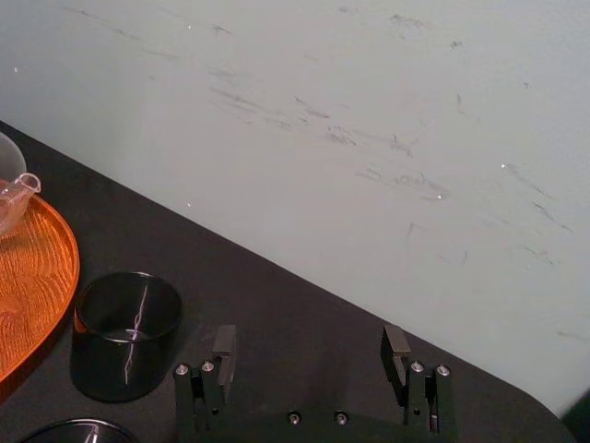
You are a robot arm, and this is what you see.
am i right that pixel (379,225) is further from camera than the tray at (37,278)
yes

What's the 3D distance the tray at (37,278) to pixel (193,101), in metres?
0.241 metres

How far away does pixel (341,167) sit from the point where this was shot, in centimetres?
39.3 centimetres

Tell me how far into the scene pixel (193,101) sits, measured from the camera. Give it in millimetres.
415 millimetres

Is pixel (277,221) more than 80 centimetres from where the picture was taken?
no

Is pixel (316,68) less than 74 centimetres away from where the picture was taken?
yes

